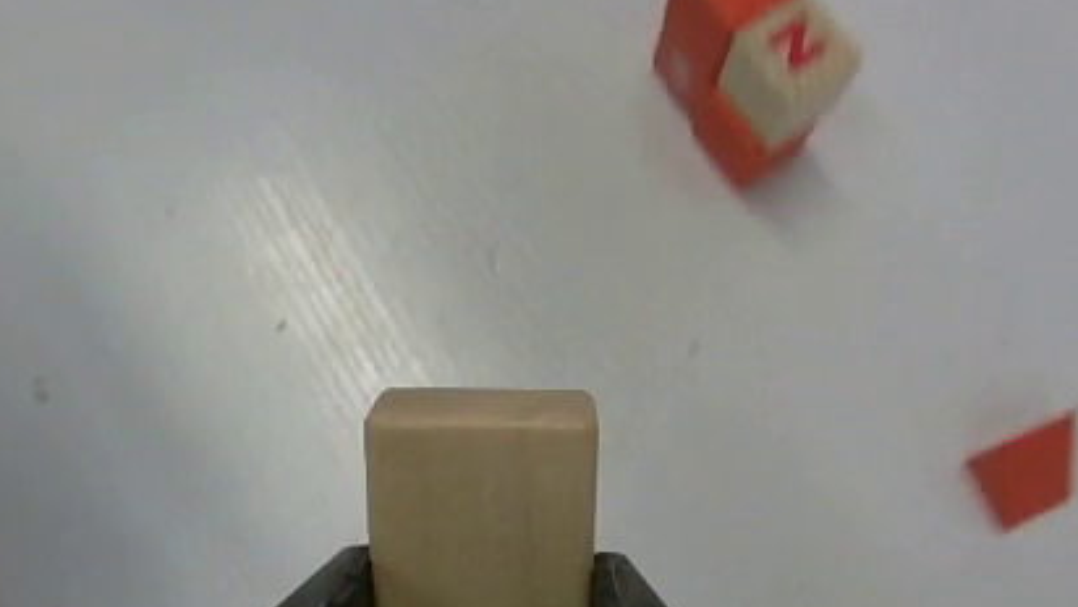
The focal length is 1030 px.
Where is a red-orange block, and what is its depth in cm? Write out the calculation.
Location: (1026, 477)
Endpoints: (984, 497), (1073, 452)
Apparent size = √((1073 − 984)² + (497 − 452)²) = 100 px
Actual size ≈ 3.3 cm
Depth = focal length × actual size ÷ apparent size = 1030 × 3.3 ÷ 100 = 34.0 cm
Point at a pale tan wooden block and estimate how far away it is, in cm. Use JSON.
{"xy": [480, 474], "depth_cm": 12.7}
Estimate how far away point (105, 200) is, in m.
0.360
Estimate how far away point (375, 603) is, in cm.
13.7
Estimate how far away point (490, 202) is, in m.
0.366
